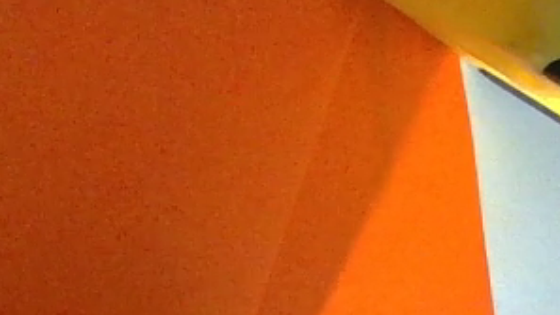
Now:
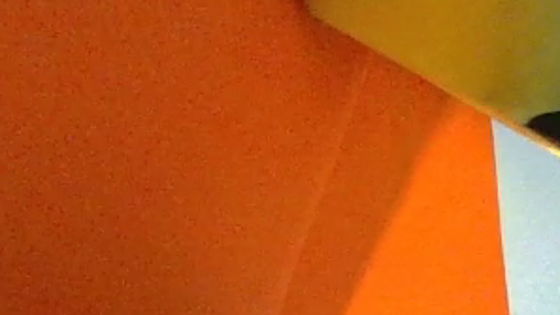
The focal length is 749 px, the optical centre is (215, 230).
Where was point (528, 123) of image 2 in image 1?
moved
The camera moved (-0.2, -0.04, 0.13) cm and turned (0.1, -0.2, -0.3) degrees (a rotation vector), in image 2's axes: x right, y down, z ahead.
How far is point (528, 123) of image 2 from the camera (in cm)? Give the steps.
Match in image 1: it moved, so can't triangulate
Estimated depth ≈ 7.2 cm
